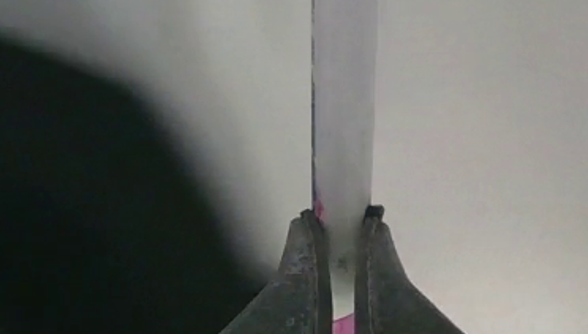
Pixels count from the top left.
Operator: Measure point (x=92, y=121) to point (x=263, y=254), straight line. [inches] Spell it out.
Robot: Three inches
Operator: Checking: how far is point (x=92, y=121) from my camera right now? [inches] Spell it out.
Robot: Ten inches
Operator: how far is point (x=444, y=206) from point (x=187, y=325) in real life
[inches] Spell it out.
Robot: Four inches
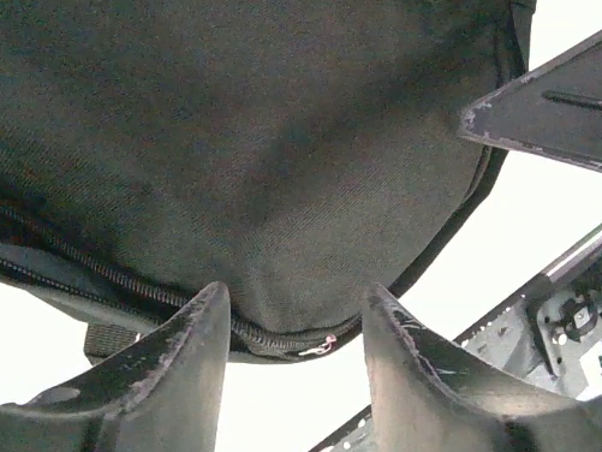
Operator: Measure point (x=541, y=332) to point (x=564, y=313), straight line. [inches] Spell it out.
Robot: One inch
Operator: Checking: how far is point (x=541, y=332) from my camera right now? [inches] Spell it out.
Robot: Sixteen inches
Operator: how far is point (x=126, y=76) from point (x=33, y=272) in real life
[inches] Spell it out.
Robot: Three inches
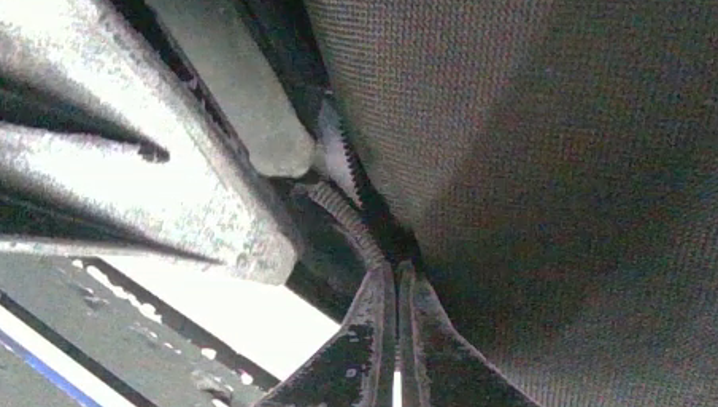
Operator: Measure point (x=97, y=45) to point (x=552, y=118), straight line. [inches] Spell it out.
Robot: Three inches
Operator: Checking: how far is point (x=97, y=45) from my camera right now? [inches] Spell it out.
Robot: Four inches
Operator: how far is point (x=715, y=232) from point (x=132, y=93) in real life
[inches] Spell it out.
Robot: Four inches
